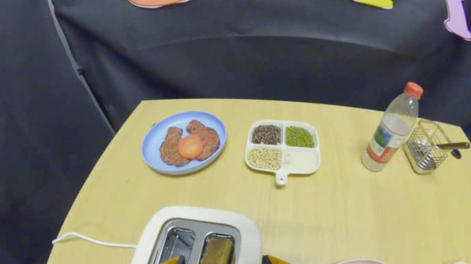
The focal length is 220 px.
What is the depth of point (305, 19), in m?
0.46
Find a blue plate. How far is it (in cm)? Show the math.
Location: (177, 120)
Edges: (142, 156), (226, 129)
Size in pixels = √((226 - 142)² + (156 - 129)²) = 88 px
Actual size ≈ 20.5 cm
Distance from the camera = focal length × actual size / size in pixels = 220 × 20.5 / 88 = 51.2 cm
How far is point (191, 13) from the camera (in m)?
0.48
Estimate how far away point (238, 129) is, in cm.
53.6
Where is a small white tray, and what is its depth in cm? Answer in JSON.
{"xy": [301, 158], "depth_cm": 44.1}
